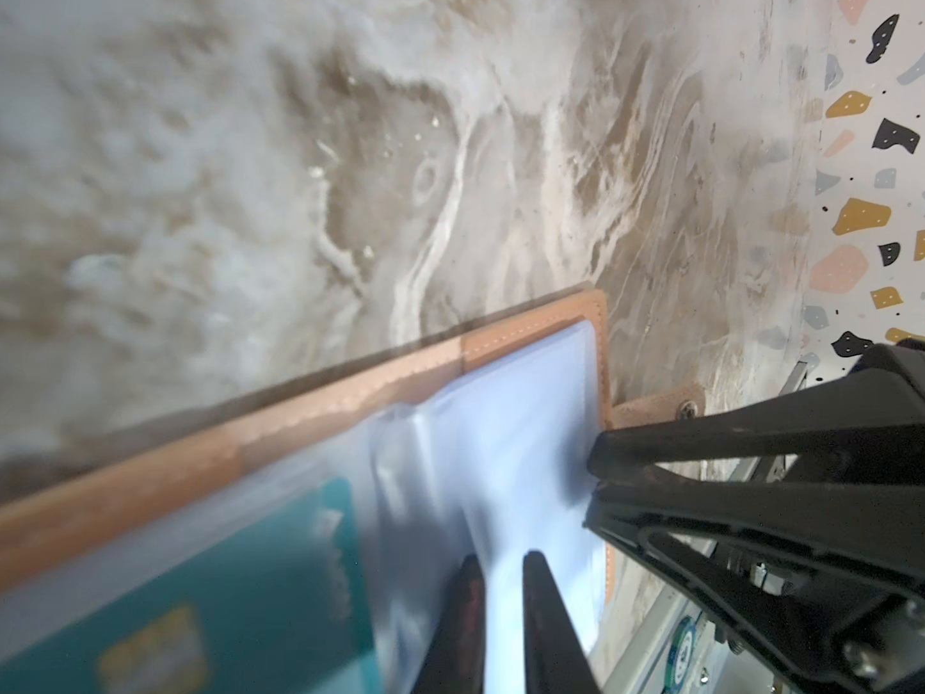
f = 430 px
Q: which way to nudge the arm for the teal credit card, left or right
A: Left
